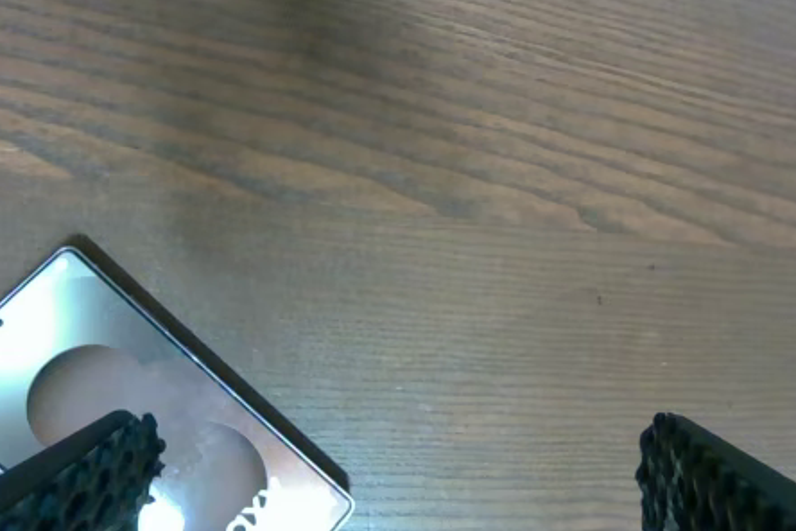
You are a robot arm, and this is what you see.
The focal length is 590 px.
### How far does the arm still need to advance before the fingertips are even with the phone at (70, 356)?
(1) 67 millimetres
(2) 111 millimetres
2

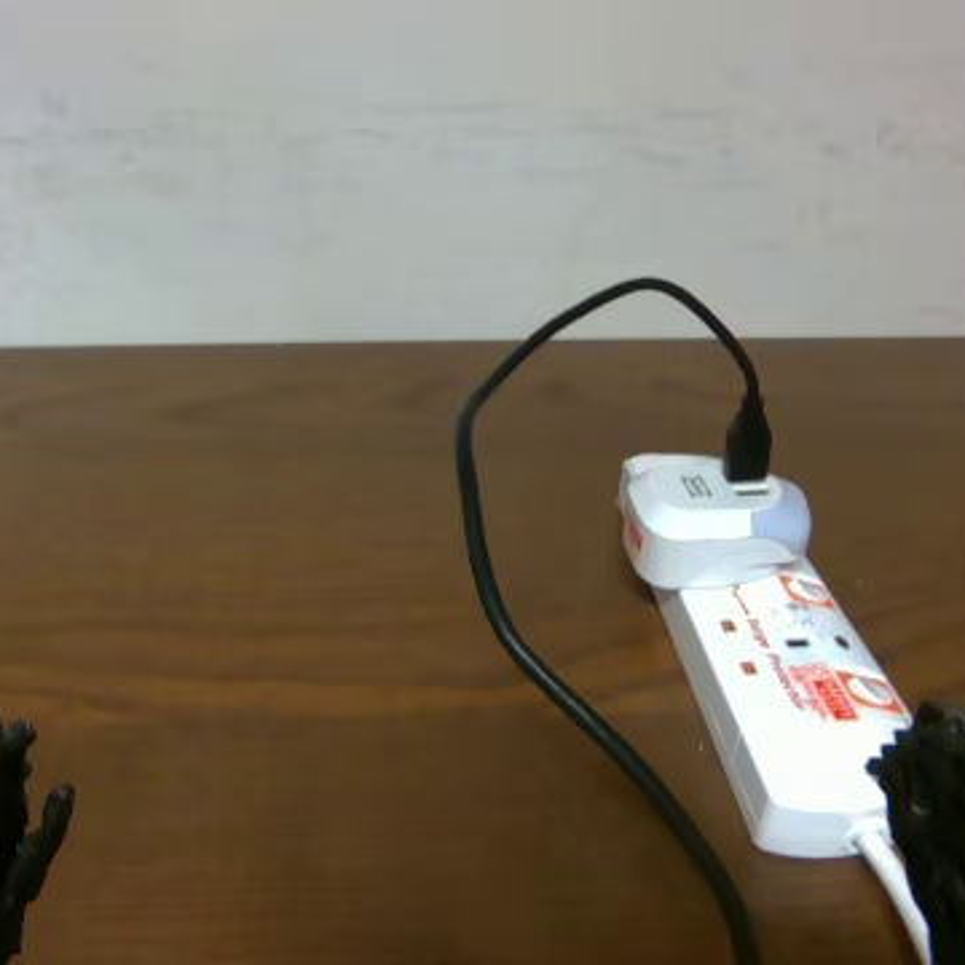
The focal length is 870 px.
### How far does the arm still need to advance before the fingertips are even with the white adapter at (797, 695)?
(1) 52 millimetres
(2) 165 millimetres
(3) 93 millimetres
2

